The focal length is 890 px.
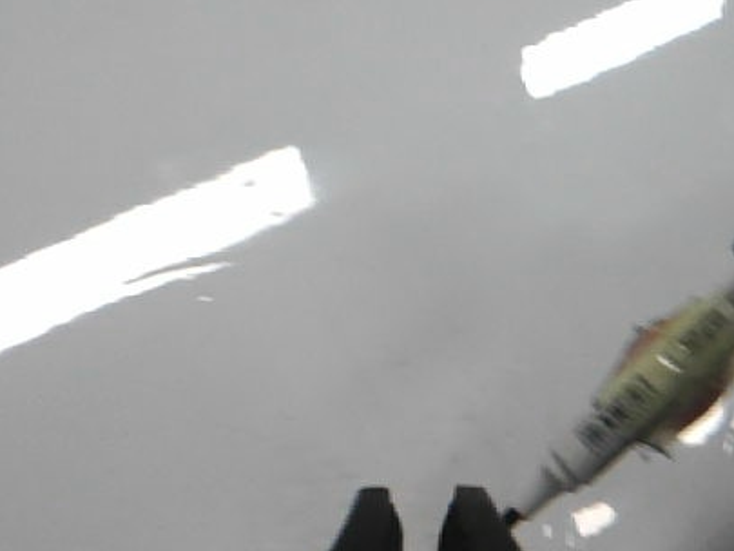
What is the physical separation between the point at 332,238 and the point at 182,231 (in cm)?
5.5

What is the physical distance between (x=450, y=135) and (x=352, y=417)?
0.464 feet

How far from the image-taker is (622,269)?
0.38 meters

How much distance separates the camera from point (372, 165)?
362 mm

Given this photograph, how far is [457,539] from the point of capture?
9.6 cm

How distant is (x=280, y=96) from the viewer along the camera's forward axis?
0.37 meters

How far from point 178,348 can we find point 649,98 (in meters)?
0.27

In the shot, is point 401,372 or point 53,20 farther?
point 53,20

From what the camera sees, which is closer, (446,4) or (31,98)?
(31,98)

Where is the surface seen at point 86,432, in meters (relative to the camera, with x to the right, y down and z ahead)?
(-0.085, 0.048, 0.276)

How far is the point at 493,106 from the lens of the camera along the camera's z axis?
0.40 m

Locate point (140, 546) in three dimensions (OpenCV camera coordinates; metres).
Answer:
(-0.066, 0.079, 0.264)

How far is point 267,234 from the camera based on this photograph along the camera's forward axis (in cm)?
33.0

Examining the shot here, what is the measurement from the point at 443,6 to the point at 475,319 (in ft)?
0.55

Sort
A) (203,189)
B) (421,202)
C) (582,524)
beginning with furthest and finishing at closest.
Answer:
(421,202)
(203,189)
(582,524)

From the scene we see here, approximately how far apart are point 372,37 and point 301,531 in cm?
22.2

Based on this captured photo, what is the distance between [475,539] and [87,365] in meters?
0.21

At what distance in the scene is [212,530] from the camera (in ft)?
0.89

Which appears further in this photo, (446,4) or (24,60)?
(446,4)

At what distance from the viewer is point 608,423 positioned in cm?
23.2

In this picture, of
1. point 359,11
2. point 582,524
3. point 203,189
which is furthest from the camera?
point 359,11

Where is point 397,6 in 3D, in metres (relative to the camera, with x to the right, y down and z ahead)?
(0.014, -0.124, 0.415)

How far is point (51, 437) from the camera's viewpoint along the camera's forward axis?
27.2 centimetres
